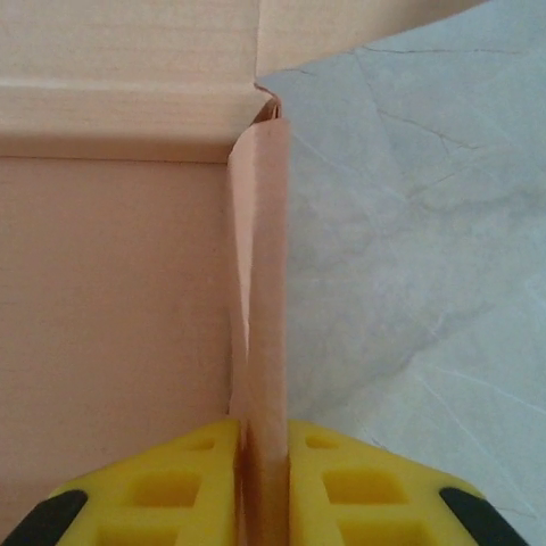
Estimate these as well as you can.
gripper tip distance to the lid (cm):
9.6
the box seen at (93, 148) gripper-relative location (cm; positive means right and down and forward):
-4.1, -5.2, 4.3
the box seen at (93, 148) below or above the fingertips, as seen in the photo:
above
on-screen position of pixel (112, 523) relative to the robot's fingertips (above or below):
below
